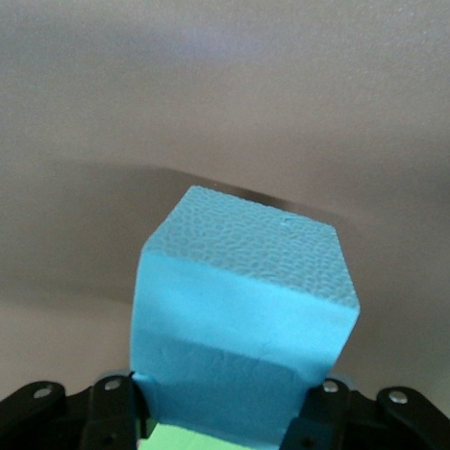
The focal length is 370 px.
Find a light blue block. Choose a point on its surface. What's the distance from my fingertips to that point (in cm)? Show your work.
Where the fingertips would meet: pixel (231, 364), depth ≈ 16.4 cm
Light blue block: pixel (246, 310), depth ≈ 9.6 cm
Ahead = object depth - fingertip depth = 9.6 - 16.4 = -6.8 cm
Right of the fingertips ≈ 0.8 cm
Down from the fingertips ≈ -4.0 cm
Total distance = √(ahead² + right² + down²) = √((-6.8)² + 0.8² + (-4.0)²) = 7.9 cm
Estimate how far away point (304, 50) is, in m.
0.15
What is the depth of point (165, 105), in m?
0.16
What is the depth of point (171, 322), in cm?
9.9
